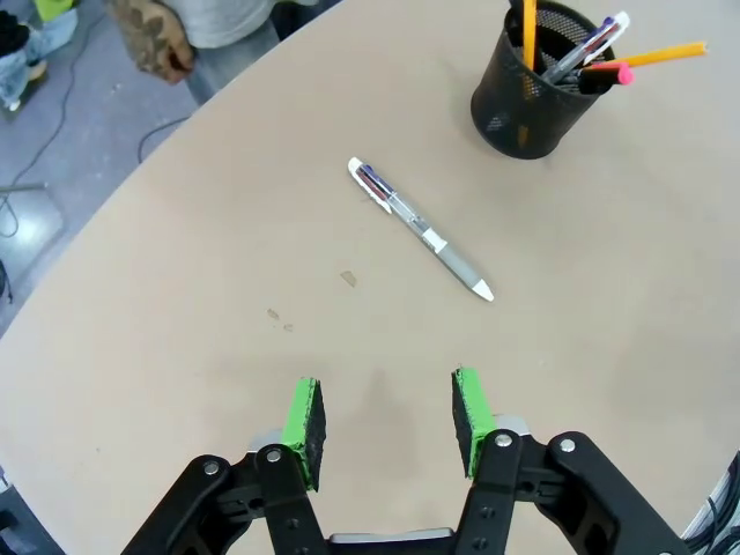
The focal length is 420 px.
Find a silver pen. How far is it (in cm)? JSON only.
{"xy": [376, 187], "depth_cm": 29.4}
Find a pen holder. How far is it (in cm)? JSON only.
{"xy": [523, 115], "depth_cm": 26.1}
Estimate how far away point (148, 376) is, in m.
0.280
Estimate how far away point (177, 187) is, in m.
0.299
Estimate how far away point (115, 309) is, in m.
0.285
